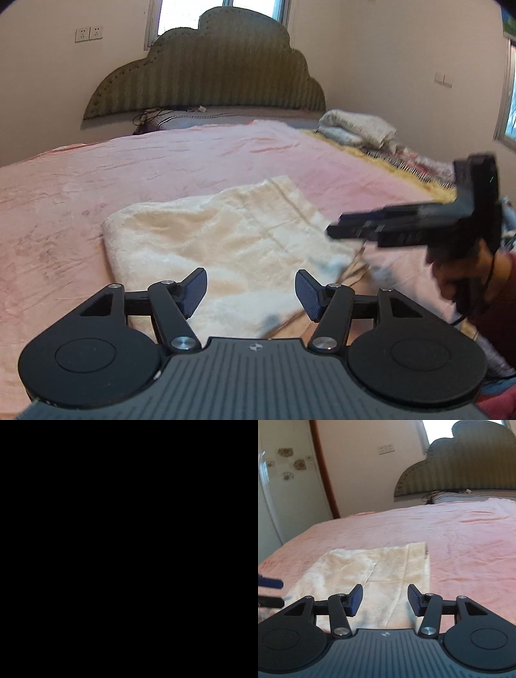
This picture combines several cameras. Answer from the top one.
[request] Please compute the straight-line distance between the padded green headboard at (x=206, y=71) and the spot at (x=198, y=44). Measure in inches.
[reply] 7.2 in
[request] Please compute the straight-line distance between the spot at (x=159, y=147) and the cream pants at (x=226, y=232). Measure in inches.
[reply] 14.7 in
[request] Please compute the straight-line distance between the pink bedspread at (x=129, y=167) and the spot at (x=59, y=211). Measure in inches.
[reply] 7.2 in
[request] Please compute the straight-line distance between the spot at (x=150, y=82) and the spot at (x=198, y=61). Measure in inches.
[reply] 12.7 in
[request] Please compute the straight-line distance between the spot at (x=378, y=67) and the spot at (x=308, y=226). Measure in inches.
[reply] 79.8 in
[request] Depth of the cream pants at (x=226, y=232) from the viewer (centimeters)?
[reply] 28.1 cm
